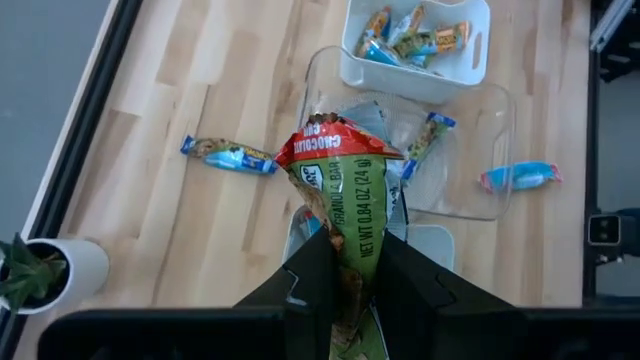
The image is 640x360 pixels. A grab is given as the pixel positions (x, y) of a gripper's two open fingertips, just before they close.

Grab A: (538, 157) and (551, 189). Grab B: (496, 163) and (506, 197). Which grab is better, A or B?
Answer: B

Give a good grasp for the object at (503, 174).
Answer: [[514, 157], [528, 192]]

